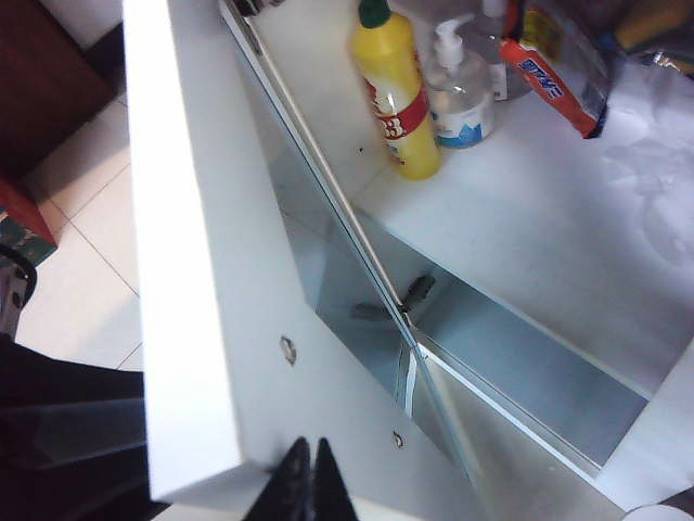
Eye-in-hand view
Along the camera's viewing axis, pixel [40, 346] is 51 inches out.
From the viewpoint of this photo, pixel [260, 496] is 3 inches away.
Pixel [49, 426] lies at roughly 5 inches from the camera.
